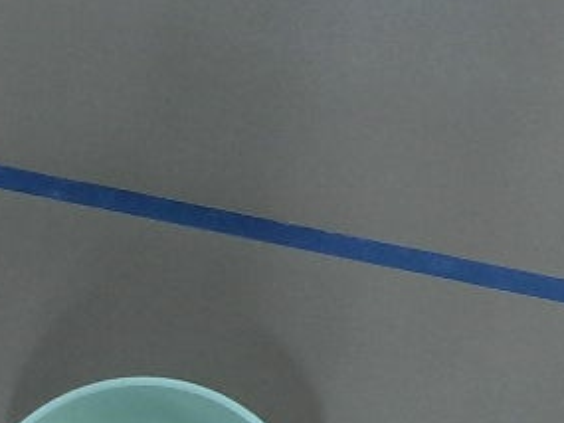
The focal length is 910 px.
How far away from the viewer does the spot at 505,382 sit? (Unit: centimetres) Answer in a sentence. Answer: Looking through the camera, the spot at 505,382 is about 38.6 cm away.
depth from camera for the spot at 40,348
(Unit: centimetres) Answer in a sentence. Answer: The camera is separated from the spot at 40,348 by 39.4 cm.
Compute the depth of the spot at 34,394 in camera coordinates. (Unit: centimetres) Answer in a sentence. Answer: The spot at 34,394 sits 39.3 cm from the camera.
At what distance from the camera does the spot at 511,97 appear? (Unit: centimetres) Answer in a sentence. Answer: The depth of the spot at 511,97 is 39.0 cm.
